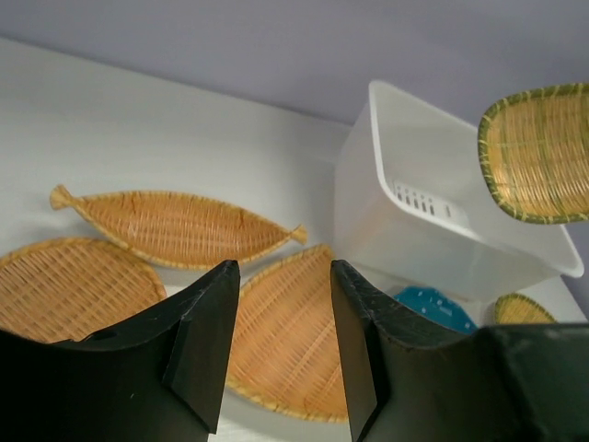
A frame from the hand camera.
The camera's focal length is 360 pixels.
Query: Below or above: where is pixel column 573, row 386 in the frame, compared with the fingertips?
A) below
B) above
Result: A)
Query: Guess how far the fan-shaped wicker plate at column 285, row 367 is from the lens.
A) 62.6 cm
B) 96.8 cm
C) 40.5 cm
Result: C)
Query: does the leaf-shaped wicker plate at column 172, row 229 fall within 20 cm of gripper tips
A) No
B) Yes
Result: A)
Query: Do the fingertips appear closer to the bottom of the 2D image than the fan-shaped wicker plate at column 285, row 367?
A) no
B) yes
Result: A)
